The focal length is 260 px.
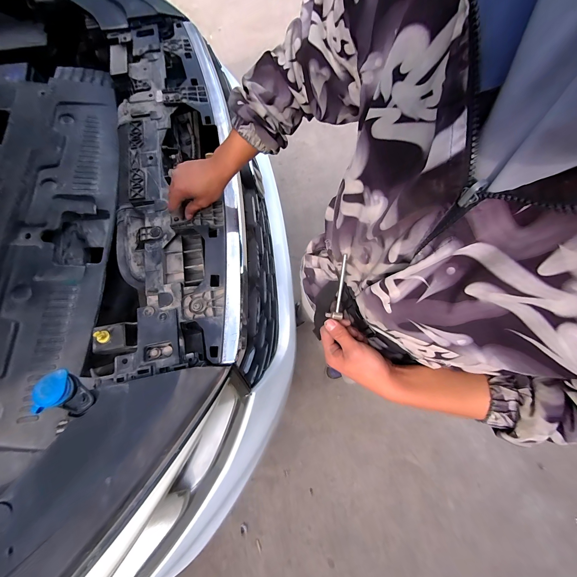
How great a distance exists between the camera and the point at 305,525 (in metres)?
1.072

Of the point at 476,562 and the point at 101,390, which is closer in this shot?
the point at 101,390

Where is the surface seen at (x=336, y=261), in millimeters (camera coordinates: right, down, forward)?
(71, -39, 389)

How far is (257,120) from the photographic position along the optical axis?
1.265 feet

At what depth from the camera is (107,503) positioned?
0.335m

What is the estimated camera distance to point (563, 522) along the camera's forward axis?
105.5 cm

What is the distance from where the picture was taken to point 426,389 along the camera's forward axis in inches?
13.29

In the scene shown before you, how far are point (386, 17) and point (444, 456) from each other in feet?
5.169

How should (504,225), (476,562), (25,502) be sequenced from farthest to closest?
(476,562)
(25,502)
(504,225)

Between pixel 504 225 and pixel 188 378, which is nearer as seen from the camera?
pixel 504 225

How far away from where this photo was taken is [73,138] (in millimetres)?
638

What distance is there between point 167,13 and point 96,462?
1040mm

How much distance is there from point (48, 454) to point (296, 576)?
3.604 feet

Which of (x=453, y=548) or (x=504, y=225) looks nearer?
(x=504, y=225)

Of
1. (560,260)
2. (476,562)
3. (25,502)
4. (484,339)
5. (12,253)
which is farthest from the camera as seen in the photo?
(476,562)

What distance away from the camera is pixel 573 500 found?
113.3 cm

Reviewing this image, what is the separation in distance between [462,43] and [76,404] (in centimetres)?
58.3

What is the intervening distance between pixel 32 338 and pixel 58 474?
24.5cm

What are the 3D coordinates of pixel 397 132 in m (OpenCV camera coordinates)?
(0.094, -0.135, 0.227)

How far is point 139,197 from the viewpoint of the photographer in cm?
53.6

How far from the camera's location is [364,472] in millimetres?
1200

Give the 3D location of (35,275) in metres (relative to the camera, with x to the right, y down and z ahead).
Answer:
(-0.490, -0.024, 0.507)

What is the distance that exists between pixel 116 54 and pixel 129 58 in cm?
3.5
